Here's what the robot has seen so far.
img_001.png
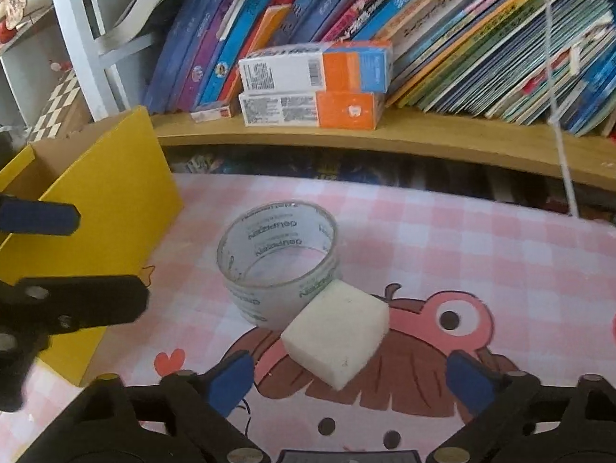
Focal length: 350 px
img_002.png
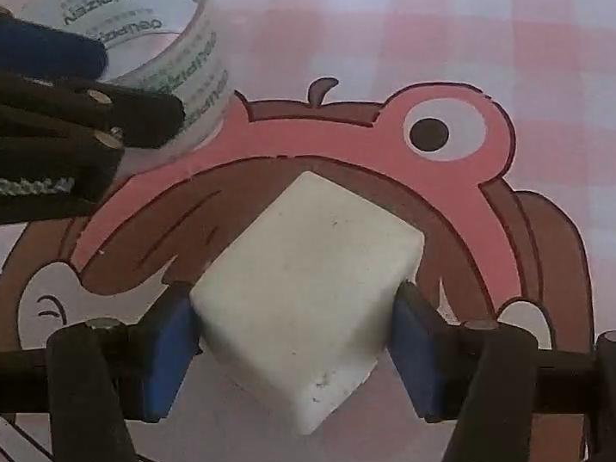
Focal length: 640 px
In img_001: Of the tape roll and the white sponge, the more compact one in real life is the white sponge.
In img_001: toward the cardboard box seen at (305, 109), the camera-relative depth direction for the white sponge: farther
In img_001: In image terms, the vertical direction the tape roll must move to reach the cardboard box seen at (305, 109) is up.
